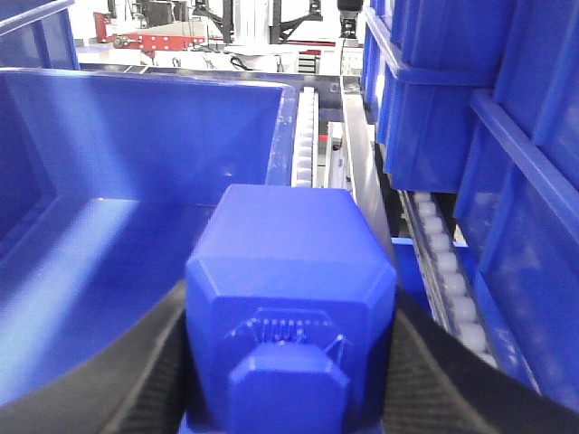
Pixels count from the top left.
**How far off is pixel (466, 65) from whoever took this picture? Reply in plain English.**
Along the camera's viewing axis, pixel (466, 65) is 53.9 centimeters out.

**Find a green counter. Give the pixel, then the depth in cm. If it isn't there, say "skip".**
skip

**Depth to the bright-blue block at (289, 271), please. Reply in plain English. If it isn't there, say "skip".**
The range from the camera to the bright-blue block at (289, 271) is 8.8 centimeters.

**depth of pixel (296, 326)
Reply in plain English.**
The distance from the camera to pixel (296, 326) is 8.3 centimeters.

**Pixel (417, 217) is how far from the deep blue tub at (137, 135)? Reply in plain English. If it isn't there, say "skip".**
A straight line from the deep blue tub at (137, 135) to pixel (417, 217) would be 38.9 centimeters long.

